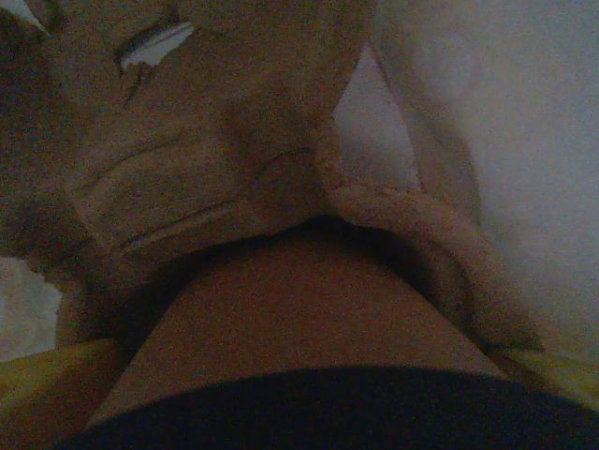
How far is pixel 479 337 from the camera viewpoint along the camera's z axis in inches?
3.70

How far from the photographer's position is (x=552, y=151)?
0.101 metres

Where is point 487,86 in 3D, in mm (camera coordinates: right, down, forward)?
(48, -35, 93)

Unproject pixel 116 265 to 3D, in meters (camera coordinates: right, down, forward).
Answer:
(-0.043, 0.010, 0.086)

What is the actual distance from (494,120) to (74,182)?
10.3cm

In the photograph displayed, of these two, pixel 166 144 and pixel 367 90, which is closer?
pixel 166 144

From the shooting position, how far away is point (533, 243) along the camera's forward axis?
11.4cm

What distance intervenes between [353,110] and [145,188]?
5.5 cm

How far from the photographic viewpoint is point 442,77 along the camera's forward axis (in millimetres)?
92

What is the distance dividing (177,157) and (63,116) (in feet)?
0.117

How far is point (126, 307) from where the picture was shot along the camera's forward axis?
94 mm

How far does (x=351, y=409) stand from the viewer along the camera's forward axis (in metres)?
0.041

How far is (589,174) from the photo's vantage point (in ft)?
0.341

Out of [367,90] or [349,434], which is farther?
[367,90]

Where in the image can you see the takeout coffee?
(300, 319)

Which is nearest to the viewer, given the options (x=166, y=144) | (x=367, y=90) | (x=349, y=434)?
(x=349, y=434)

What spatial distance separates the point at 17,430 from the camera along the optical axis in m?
0.063

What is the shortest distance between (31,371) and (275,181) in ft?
0.203
